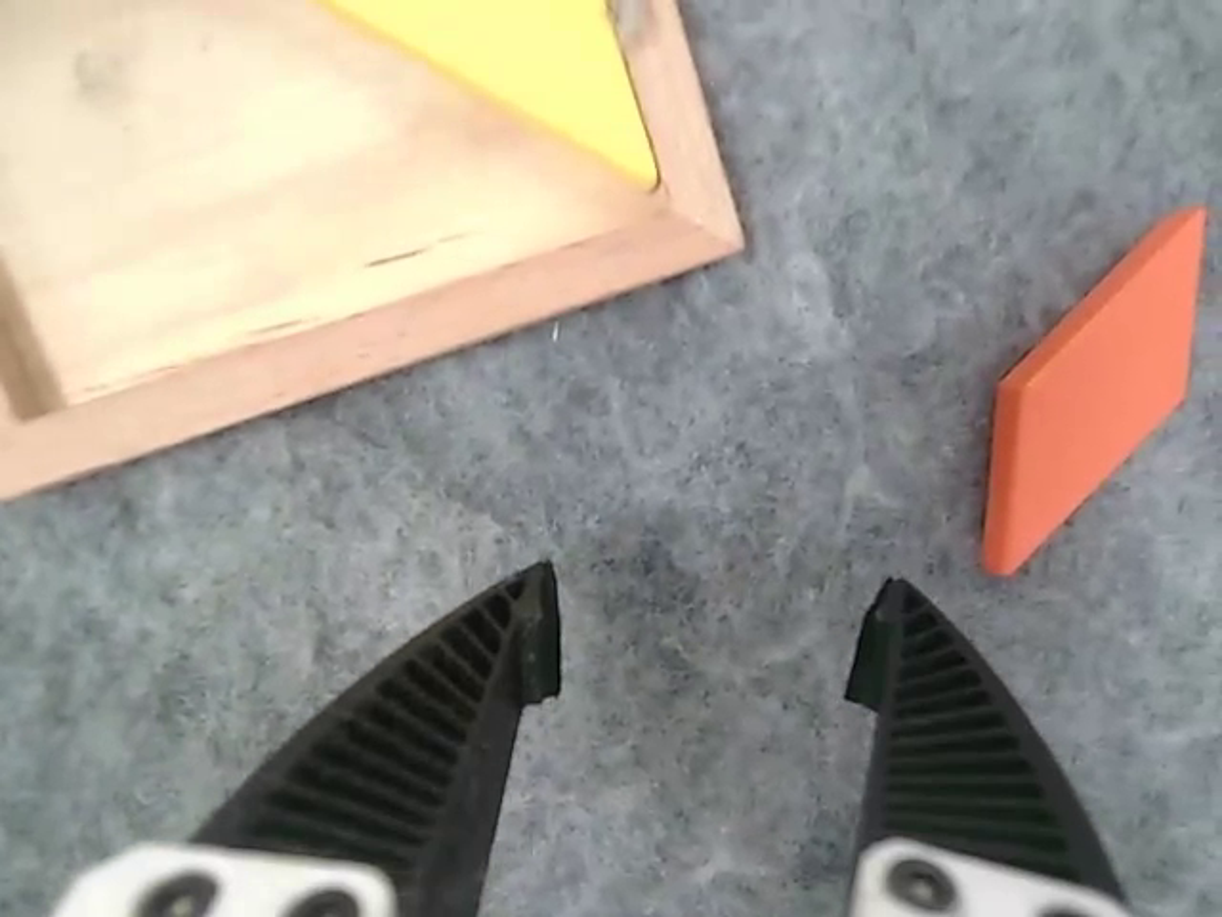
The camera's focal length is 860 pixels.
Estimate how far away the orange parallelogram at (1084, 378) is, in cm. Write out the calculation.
Physical span ≈ 2.7 cm
Endpoints: (1042, 337), (1145, 437)
Apparent span = √((1145 - 1042)² + (437 - 337)²) = 144 px
Distance from the camera = focal length × physical span / apparent span = 860 × 2.7 / 144 = 16.1 cm
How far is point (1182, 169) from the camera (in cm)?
16.4
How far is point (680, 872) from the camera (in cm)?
16.2
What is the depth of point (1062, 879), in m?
0.078
